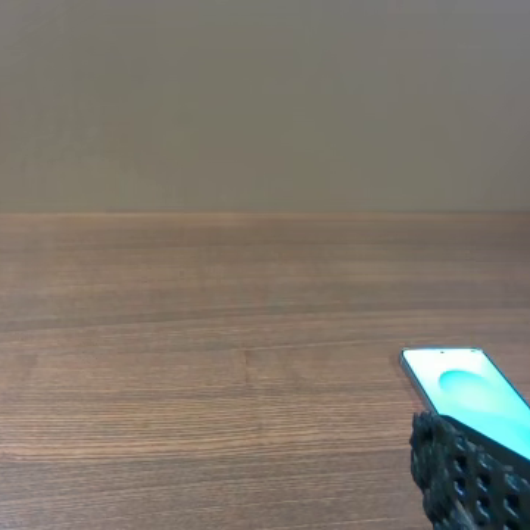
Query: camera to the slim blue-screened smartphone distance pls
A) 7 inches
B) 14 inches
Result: B
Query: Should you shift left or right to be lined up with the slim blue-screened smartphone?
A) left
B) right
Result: B
